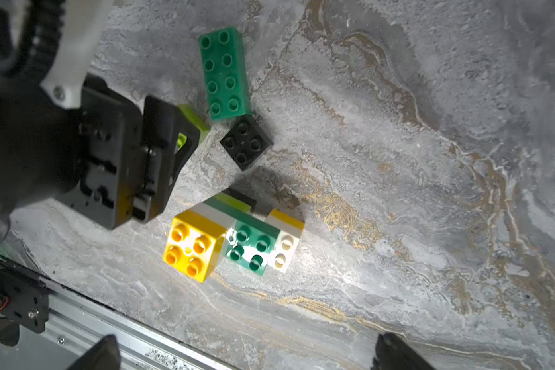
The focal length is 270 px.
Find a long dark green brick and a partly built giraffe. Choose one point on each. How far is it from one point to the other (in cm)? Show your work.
Long dark green brick: at (224, 75), depth ≈ 22.1 cm
Partly built giraffe: at (233, 240), depth ≈ 20.2 cm
Offset in the image plane ≈ 12.4 cm
Depth offset = 22.1 - 20.2 = 1.9 cm
Total distance = √(offset in the image plane² + depth offset²) = √(12.4² + 1.9²) = 12.5 cm
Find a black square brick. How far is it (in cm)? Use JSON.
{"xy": [246, 142], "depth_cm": 22.6}
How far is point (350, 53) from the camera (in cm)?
20.9
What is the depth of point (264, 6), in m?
0.22
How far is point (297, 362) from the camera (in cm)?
27.5
